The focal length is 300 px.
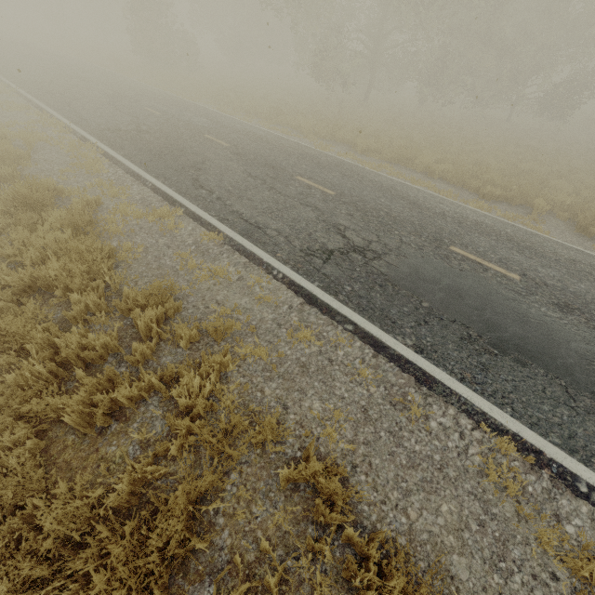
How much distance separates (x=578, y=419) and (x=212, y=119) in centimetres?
1601

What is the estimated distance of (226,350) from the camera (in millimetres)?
3982

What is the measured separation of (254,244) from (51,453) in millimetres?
4440

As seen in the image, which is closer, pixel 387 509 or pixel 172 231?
pixel 387 509

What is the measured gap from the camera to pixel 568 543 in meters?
2.93

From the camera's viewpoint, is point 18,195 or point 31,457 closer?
point 31,457

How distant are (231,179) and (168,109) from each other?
360 inches

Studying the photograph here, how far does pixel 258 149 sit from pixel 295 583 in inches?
461

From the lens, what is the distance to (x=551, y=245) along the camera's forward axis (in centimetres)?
789

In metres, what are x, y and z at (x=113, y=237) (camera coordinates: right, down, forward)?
(-3.71, -1.21, 6.02)

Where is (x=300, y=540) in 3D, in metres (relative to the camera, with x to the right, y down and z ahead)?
(0.03, 2.22, 2.72)

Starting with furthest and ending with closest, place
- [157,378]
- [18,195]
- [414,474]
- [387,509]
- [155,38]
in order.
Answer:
1. [155,38]
2. [18,195]
3. [157,378]
4. [414,474]
5. [387,509]

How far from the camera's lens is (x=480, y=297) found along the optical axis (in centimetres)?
555

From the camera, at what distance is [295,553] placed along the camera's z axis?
256 cm

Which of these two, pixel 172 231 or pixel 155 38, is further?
pixel 155 38

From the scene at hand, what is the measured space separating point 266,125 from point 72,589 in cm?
1684

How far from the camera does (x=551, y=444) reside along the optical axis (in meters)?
3.57

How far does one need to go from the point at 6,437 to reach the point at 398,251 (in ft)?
21.8

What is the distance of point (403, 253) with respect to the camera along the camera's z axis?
6445mm

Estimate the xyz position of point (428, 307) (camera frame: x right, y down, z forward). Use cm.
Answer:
(228, 17, 520)

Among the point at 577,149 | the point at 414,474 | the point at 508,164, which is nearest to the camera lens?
the point at 414,474

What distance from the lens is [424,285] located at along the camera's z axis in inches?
222

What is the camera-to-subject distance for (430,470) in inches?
131
